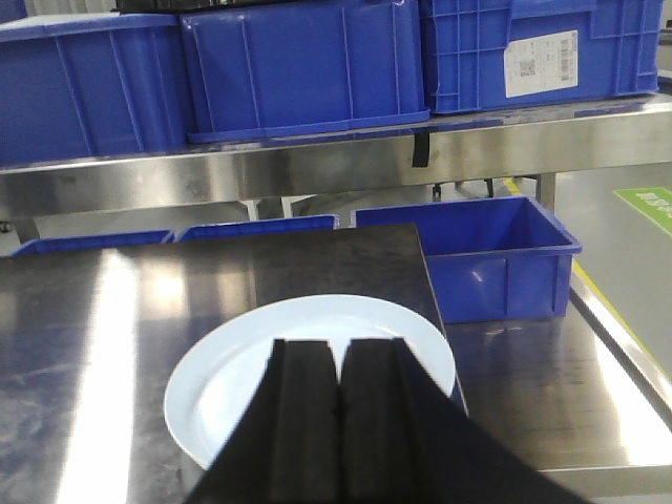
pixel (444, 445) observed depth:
7.8 cm
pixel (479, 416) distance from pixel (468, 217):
50.5 cm
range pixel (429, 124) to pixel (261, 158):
26.5 cm
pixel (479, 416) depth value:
89.2 cm
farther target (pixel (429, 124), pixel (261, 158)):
pixel (429, 124)
